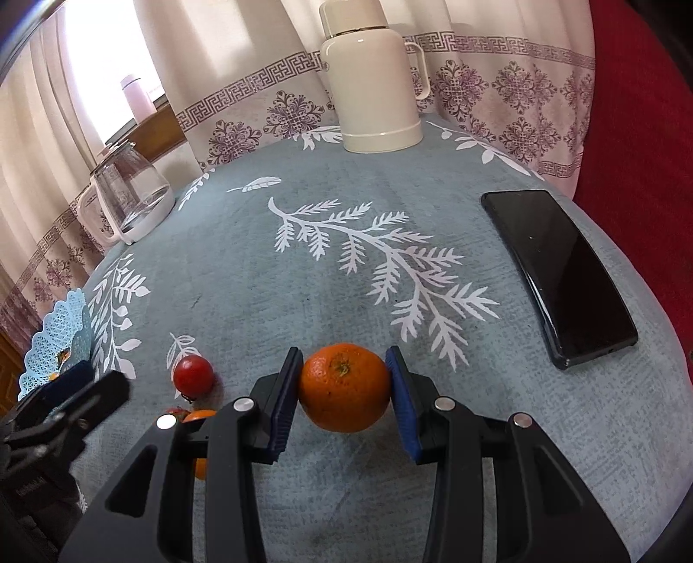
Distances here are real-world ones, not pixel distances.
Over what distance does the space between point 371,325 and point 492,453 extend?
0.107 meters

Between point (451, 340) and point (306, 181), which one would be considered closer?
point (451, 340)

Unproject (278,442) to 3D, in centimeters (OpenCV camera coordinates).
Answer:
(-2.0, 4.7, 6.9)

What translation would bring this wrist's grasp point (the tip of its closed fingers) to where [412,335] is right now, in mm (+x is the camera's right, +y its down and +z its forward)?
(38, -8, 18)

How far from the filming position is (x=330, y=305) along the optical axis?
17.7cm

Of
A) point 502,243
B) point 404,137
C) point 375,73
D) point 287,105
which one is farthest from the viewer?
point 287,105

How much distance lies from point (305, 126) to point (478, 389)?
0.592 metres

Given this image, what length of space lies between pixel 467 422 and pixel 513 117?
767 millimetres

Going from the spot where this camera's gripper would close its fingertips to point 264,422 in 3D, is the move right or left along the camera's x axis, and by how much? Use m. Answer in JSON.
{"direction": "left", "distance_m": 0.025}

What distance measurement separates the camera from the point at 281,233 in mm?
250

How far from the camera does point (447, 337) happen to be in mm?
140

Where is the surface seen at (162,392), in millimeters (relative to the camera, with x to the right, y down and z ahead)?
(-142, 84, 161)

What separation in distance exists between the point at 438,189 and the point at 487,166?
0.253ft

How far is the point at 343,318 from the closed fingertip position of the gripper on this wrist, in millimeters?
42

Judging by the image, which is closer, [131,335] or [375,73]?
[131,335]

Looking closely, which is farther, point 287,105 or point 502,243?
point 287,105

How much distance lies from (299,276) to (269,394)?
128mm

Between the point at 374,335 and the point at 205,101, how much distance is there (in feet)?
2.001

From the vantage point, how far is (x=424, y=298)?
0.161 m

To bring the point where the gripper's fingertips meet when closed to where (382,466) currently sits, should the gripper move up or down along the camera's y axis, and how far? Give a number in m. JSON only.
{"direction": "down", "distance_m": 0.049}

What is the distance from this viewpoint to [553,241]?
15.2 centimetres

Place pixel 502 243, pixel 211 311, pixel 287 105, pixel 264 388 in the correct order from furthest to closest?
1. pixel 287 105
2. pixel 211 311
3. pixel 502 243
4. pixel 264 388

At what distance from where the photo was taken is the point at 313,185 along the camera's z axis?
299 mm

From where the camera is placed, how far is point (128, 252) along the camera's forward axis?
38.2 centimetres

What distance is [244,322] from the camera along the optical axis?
7.40 inches

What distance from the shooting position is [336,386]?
94mm

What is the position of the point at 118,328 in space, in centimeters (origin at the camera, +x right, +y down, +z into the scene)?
(-27.7, 5.2, 23.6)
